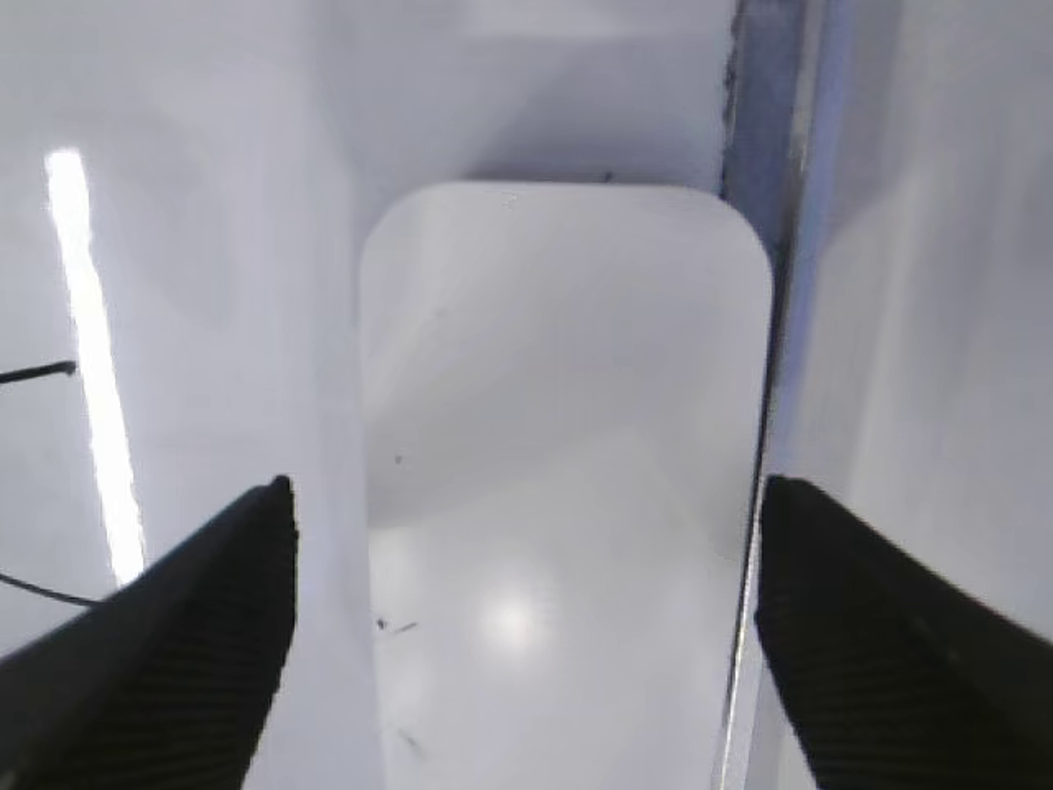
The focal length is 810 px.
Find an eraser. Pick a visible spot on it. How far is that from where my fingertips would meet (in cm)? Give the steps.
Where the fingertips would meet: pixel (522, 534), depth ≈ 12.1 cm
Eraser: pixel (560, 361), depth ≈ 11.8 cm
Forward = object depth − fingertip depth = 11.8 − 12.1 = -0.3 cm
Right of the fingertips ≈ 0.6 cm
Down from the fingertips ≈ -2.6 cm
Straight-line distance = √(forward² + right² + down²) = √((-0.3)² + 0.6² + (-2.6)²) = 2.7 cm
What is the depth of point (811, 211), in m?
0.142
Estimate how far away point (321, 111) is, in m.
0.138
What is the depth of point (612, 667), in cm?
13.5
